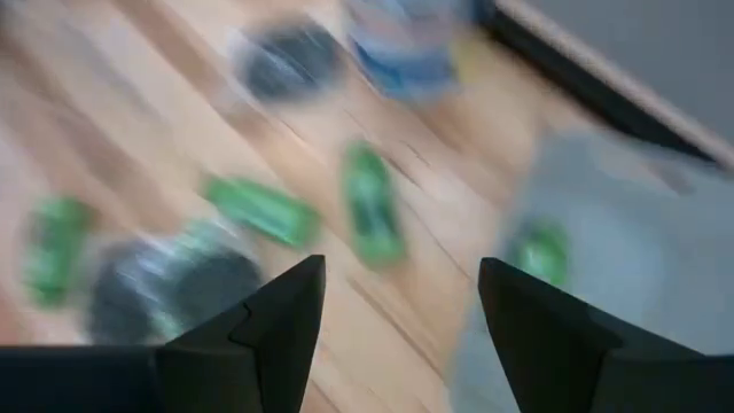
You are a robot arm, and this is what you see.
Which of the spot at x=350, y=103 and the green bottle seen at x=539, y=252 is the camera farther from? The spot at x=350, y=103 is deeper.
Estimate the distance that separates the spot at x=408, y=51 and the green bottle seen at x=539, y=252. Around 176 mm.
What's the camera's distance to the spot at x=408, y=51? 258 mm, roughly.
